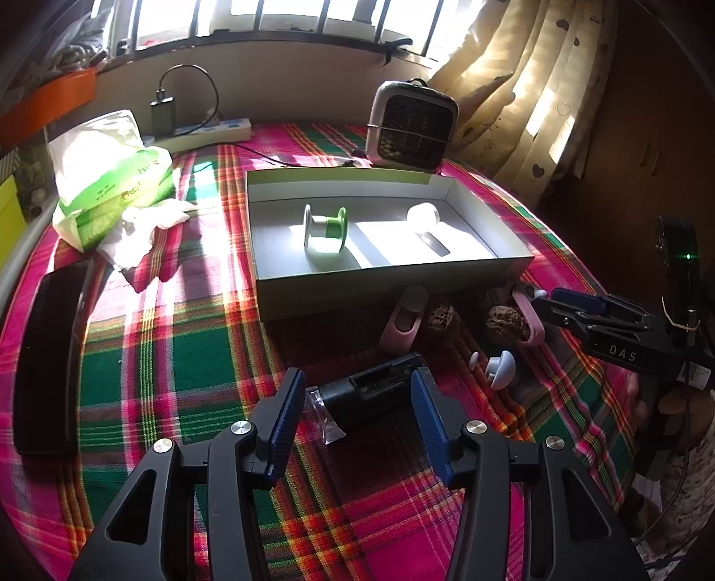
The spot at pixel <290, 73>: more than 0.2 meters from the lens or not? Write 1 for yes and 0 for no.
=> 1
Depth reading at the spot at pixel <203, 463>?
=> 0.063 meters
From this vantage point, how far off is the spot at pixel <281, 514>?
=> 0.095 meters
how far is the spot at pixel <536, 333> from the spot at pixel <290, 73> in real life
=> 0.636 meters
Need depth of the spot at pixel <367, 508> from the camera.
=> 0.104 meters
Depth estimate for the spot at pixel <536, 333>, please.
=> 0.172 meters
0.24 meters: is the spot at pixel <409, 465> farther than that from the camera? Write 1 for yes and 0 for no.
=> 0
